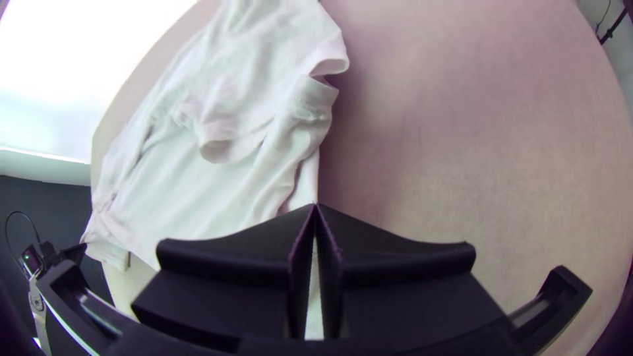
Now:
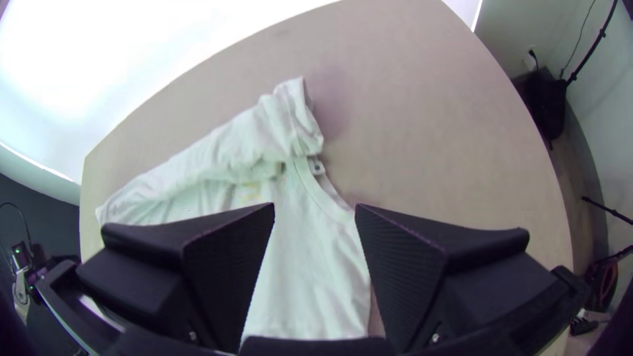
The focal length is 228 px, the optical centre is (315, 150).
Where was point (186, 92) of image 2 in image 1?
[177, 37]
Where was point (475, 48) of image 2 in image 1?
out of view
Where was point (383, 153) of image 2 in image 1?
[448, 71]
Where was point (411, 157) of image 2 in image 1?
[488, 80]
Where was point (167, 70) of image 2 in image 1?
[157, 20]
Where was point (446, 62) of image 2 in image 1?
out of view
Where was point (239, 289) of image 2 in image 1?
on the gripper
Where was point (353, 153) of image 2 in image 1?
[403, 72]
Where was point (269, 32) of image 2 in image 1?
out of view
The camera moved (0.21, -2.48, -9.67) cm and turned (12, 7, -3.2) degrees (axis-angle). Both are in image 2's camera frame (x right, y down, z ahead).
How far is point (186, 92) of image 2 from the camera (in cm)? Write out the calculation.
In image 1: (177, 37)
Lens distortion: too large to triangulate
Estimated depth: about 39.9 cm
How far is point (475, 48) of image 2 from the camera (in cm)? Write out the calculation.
In image 1: out of view, so can't triangulate
Estimated depth: about 26.0 cm
